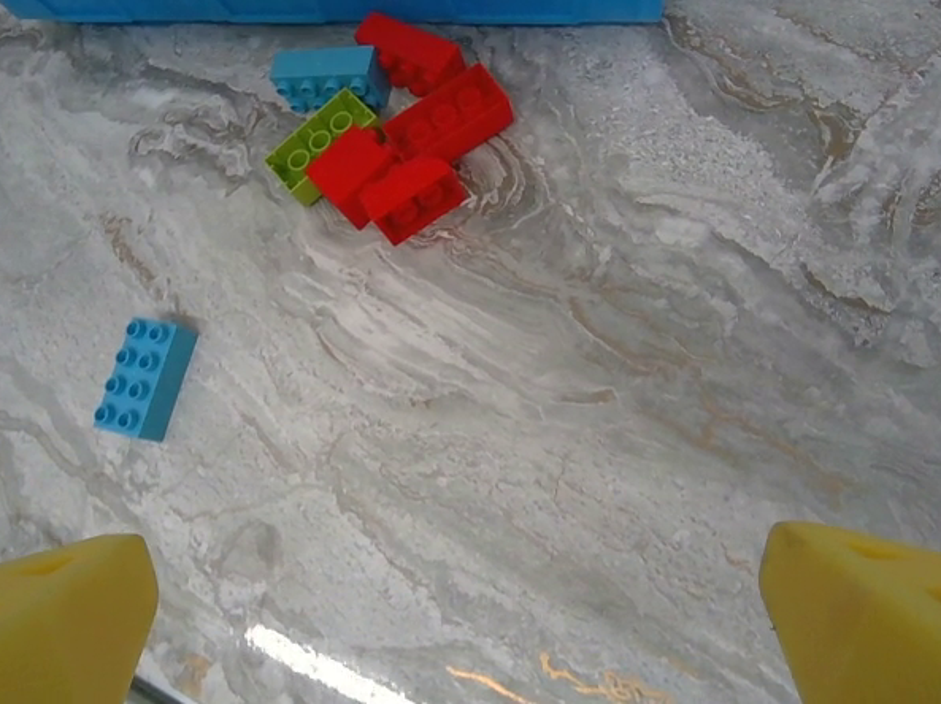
Prompt: is the lime green lego at (x=345, y=110) left of the jaws
Response: yes

Prompt: Measure the sideways offset of the blue brick at (x=151, y=362) from the jaws. Use cm. Round it.
Response: left 16

Prompt: Where does the red lego at (x=419, y=61) sit, left or right, with respect to the gripper?
Response: left

Prompt: Is the gripper going to be short of the red lego at (x=419, y=61) even after moving 13 cm in the direction it points?
Response: yes

